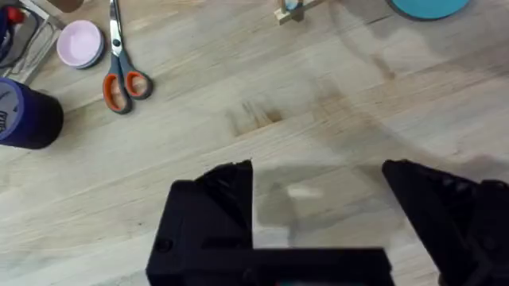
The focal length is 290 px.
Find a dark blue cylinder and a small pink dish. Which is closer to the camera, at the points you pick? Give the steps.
Dark blue cylinder: pixel (30, 110), depth: about 41.5 cm
Small pink dish: pixel (80, 44), depth: about 47.9 cm
Comparison: 41.5 < 47.9
Answer: dark blue cylinder
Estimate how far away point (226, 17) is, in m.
0.454
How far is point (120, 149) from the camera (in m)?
0.451
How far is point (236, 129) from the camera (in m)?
0.424
